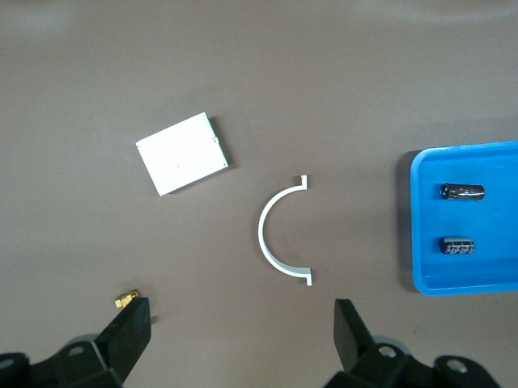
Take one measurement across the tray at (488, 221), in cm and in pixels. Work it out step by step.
True size ≈ 26.1 cm
Edges: (464, 145), (464, 293)
Apparent size = 293 - 145 = 148 px
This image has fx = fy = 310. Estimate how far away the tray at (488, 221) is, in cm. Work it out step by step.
Depth = focal length · true size / apparent size = 310 · 26.1 / 148 = 54.7 cm
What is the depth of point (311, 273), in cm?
58.8
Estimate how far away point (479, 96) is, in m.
0.545
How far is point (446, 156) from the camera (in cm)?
54.3
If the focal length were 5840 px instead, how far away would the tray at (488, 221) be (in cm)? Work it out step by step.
Depth = focal length · true size / apparent size = 5840 · 26.1 / 148 = 1029.9 cm
